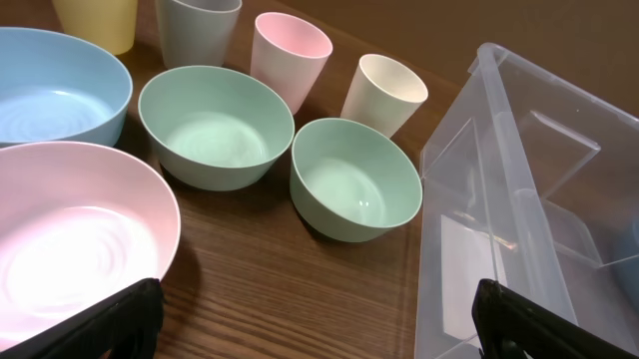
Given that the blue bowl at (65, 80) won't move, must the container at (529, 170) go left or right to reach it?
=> left
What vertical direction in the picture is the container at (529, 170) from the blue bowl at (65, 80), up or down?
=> down
